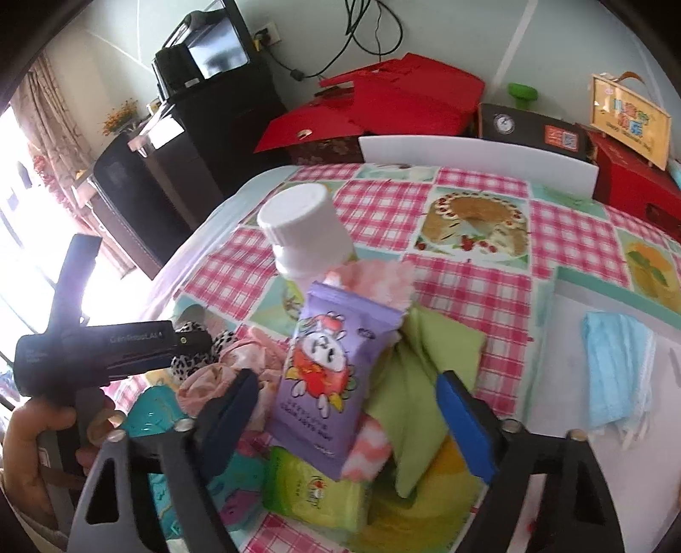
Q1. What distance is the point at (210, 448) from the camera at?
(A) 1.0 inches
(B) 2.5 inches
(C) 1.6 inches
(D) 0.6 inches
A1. B

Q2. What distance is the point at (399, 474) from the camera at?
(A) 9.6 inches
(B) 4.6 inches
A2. B

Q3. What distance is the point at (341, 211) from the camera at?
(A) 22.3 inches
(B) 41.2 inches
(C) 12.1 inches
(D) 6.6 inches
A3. C

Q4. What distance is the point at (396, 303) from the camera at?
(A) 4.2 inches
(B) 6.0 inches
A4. B

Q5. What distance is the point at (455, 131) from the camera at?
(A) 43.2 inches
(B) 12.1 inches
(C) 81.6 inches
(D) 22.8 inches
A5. B

